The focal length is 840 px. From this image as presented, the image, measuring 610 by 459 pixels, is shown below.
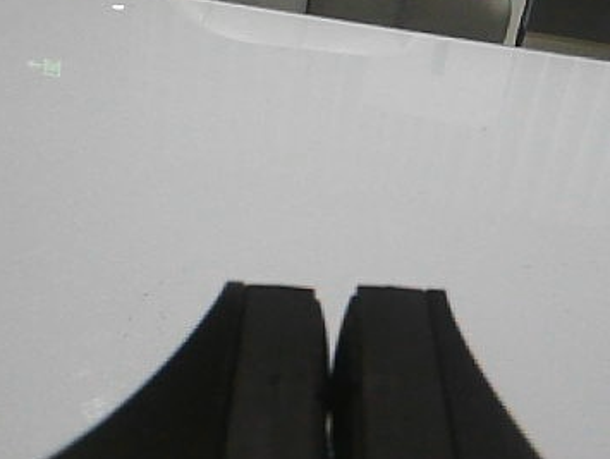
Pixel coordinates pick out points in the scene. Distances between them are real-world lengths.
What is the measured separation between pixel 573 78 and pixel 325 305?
49.6cm

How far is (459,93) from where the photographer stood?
74.0 cm

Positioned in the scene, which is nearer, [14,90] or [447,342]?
[447,342]

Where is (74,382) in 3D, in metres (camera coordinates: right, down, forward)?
(-0.097, 0.064, 0.367)

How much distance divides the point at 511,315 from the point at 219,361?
0.374 m

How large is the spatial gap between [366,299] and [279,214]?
400 millimetres

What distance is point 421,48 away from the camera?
0.841 meters

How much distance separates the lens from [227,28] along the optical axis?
81.2 cm

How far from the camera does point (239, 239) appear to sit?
48.1cm

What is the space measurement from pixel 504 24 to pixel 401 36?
0.245 m

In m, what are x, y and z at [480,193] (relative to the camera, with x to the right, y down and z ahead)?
(0.119, -0.024, 0.569)

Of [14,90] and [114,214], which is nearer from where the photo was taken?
[114,214]

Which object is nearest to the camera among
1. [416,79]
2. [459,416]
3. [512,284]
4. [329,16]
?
[459,416]

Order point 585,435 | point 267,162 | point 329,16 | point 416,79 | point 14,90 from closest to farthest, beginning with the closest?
1. point 585,435
2. point 267,162
3. point 14,90
4. point 416,79
5. point 329,16

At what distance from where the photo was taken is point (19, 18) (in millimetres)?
756

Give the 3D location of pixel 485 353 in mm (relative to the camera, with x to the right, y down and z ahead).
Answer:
(89, 61, 420)

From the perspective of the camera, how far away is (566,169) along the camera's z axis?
0.625 m

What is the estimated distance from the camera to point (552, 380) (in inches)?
16.06

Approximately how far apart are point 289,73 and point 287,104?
0.072 m

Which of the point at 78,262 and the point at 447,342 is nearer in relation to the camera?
the point at 447,342

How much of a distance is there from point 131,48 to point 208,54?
67 mm

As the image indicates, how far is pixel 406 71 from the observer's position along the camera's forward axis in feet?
2.531

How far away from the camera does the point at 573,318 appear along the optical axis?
0.454 m
